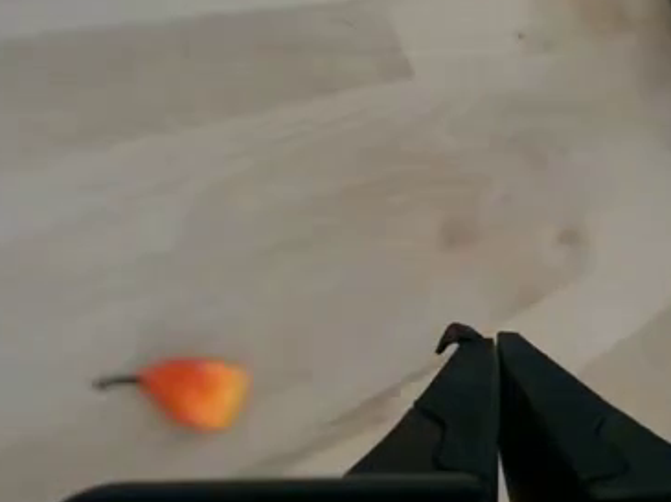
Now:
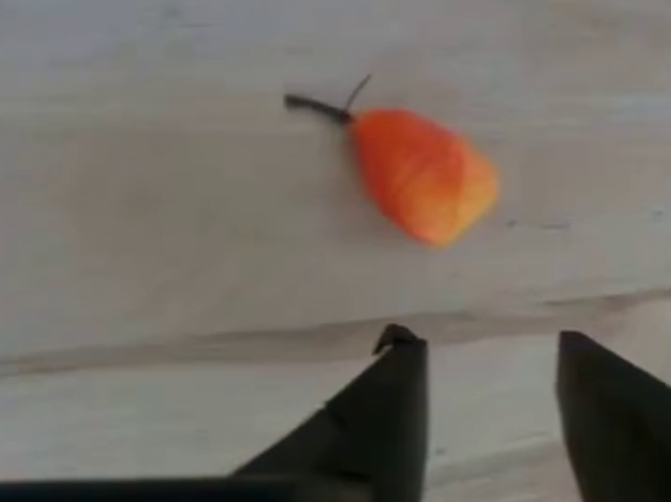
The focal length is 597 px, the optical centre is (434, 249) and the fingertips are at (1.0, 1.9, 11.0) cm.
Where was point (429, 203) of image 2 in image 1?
[199, 405]
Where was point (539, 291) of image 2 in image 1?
[320, 418]
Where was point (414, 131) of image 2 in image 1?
[175, 370]
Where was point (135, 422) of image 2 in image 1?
out of view
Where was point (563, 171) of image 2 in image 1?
[293, 342]
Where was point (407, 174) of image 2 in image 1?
[181, 395]
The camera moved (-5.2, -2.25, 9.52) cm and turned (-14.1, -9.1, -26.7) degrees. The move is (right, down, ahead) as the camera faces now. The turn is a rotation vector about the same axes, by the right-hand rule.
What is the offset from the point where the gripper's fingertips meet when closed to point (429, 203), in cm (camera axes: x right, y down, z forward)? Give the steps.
In image 1: (199, 405)
Lens distortion: small
With the camera's turn undone = (199, 405) rotated by (14.1, 9.1, 26.7) degrees = (293, 163)
Disparity in x = 293 − 429 = -136 px
Pixels from centre = 293 − 434 = -141 px
Depth = (focal length × move right − pixels from centre × move ahead) / disparity = (597 × (-5.2) − (-141) × 9.52) / (-136) = (-3104.4 − (-1342.32)) / (-136) = -1762.08 / (-136) = 13.0 cm
Right of the camera = (x − centre x) × depth / focal length = (429 − 434) × 13.0 / 597 = -0.1 cm
Down from the camera = (y − centre y) × depth / focal length = (203 − 249) × 13.0 / 597 = -1.0 cm
From the fingertips = (right, down, depth) − fingertips = (-0.1, -1.0, 13.0) − (1.0, 1.9, 11.0) = (-1.1, -2.9, 2.0) cm
Is that point where the fingertips would close? no
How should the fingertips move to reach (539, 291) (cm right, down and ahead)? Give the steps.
In image 1: (320, 418)
Lens distortion: small
With the camera's turn undone = (320, 418) rotated by (14.1, 9.1, 26.7) degrees = (388, 226)
Disparity in x = 388 − 539 = -151 px
Pixels from centre = 388 − 434 = -46 px
Depth = (focal length × move right − pixels from centre × move ahead) / disparity = (597 × (-5.2) − (-46) × 9.52) / (-151) = (-3104.4 − (-437.92)) / (-151) = -2666.48 / (-151) = 17.7 cm
Right of the camera = (x − centre x) × depth / focal length = (539 − 434) × 17.7 / 597 = 3.1 cm
Down from the camera = (y − centre y) × depth / focal length = (291 − 249) × 17.7 / 597 = 1.2 cm
From the fingertips = (right, down, depth) − fingertips = (3.1, 1.2, 17.7) − (1.0, 1.9, 11.0) = (2.1, -0.7, 6.7) cm
Is that point where the fingertips would close? no
